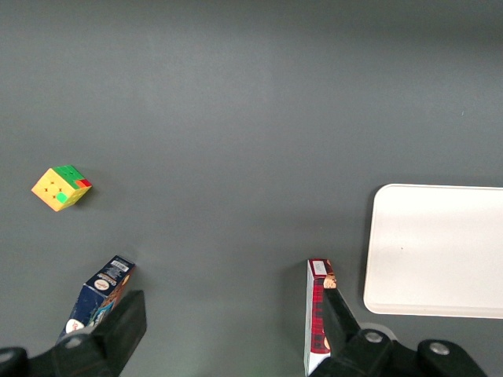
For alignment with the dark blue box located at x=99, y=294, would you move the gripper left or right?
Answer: left
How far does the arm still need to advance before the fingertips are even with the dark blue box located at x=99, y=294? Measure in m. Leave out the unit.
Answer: 0.314
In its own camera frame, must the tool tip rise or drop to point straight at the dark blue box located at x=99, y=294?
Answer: down
